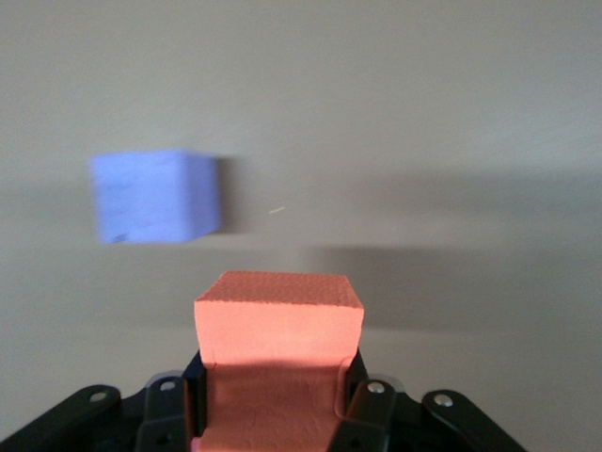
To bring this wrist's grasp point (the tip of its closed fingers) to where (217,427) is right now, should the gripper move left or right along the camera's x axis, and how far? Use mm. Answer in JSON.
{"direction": "left", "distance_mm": 21}

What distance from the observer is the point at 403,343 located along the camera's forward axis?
11.33 inches

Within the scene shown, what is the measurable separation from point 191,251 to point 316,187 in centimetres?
11.3

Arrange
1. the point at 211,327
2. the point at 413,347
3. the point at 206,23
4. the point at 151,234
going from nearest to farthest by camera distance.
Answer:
the point at 211,327, the point at 151,234, the point at 206,23, the point at 413,347

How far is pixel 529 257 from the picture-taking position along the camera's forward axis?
268 mm

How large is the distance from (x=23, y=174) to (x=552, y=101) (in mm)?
409

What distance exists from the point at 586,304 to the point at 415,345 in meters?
0.129

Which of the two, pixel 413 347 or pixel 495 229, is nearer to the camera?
pixel 495 229

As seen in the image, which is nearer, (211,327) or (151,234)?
(211,327)

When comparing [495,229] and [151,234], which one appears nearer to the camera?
[151,234]

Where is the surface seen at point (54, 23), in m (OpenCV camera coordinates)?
(-0.190, -0.158, 0.276)

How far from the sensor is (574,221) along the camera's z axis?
10.28 inches

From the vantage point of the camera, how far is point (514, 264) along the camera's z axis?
0.885 ft

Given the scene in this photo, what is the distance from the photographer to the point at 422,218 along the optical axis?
272 millimetres

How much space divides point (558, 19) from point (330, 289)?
0.246 m

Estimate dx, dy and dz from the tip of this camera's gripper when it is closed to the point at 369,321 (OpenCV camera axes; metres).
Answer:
(0.062, 0.010, 0.124)

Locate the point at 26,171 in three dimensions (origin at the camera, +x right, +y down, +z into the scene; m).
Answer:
(-0.228, -0.048, 0.297)

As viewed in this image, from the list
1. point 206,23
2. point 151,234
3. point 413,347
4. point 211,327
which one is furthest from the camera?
point 413,347

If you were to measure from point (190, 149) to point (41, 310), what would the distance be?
0.647 feet

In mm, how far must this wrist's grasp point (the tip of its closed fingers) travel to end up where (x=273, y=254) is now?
131

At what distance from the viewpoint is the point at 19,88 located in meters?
0.287

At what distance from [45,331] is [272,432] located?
28.6 cm

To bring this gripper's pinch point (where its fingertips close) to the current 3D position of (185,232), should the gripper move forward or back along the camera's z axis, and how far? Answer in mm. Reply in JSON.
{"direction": "forward", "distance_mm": 65}

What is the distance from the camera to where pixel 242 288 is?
0.147 m

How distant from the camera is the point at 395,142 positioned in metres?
0.265

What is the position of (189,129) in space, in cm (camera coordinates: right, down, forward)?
(-8.8, -7.7, 27.8)

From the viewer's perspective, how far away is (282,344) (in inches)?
5.15
